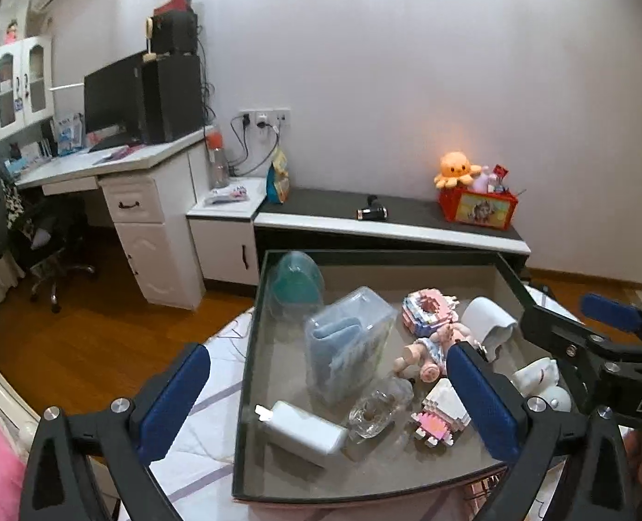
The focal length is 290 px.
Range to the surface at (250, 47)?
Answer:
Maybe 98.6 centimeters.
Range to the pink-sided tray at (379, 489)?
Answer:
Maybe 15.4 centimeters.
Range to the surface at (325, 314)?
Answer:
Maybe 17.8 centimeters.
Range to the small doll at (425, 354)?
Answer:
Maybe 21.5 centimeters.
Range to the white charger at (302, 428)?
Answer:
Maybe 16.2 centimeters.
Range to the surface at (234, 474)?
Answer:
Maybe 12.3 centimeters.
